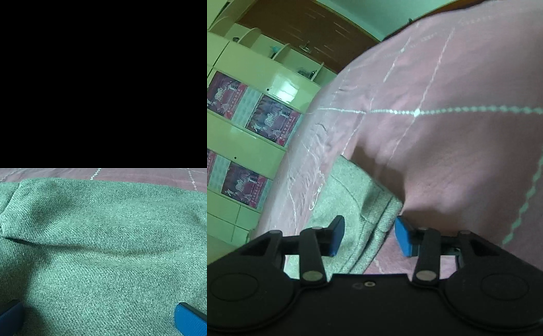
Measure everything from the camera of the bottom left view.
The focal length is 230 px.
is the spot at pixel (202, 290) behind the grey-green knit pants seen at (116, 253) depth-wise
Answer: Nope
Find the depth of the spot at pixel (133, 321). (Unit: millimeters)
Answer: Roughly 136 mm.
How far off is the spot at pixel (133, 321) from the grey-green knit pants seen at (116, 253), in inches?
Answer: My estimate is 2.4 in.
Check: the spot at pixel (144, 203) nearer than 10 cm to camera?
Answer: Nope
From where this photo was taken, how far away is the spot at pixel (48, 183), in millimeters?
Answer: The camera is 222 mm from the spot at pixel (48, 183).
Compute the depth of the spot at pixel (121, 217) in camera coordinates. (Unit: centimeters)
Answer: About 20.6 cm.
